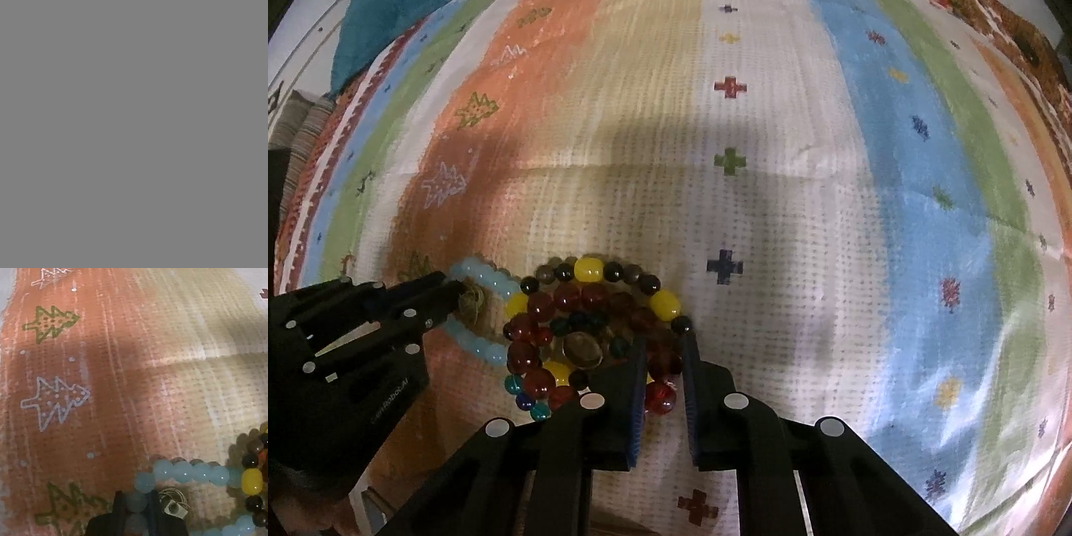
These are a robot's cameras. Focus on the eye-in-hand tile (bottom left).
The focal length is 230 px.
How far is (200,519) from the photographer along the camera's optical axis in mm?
106

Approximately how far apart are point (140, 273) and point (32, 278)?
0.101 metres

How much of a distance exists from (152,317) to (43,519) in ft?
0.484

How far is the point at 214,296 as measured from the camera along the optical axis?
173 millimetres

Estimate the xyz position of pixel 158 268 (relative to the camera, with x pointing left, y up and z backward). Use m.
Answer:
(-0.022, 0.124, -0.188)

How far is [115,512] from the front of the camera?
0.092m

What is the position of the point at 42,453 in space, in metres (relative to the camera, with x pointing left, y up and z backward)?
(0.051, -0.027, -0.119)

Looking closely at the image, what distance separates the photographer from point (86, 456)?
0.119m

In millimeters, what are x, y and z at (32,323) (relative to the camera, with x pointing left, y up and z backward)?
(77, 63, -161)

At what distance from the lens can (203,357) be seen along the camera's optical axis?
0.483 ft

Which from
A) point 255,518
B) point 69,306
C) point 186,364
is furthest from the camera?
point 69,306

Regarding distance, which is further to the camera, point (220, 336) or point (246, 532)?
point (220, 336)

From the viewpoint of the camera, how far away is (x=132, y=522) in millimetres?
104

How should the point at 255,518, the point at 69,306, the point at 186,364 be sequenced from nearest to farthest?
the point at 255,518 < the point at 186,364 < the point at 69,306

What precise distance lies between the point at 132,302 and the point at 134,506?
14.2 centimetres

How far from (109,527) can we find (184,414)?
7.5cm

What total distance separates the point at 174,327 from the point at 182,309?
0.069 ft

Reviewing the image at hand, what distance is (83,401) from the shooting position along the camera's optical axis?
0.133 m

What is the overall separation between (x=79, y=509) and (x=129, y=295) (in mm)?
155

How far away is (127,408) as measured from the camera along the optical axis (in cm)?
13.2

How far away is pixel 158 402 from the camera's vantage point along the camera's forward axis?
133 mm

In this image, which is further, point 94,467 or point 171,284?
point 171,284

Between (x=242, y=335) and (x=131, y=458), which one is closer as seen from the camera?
(x=131, y=458)
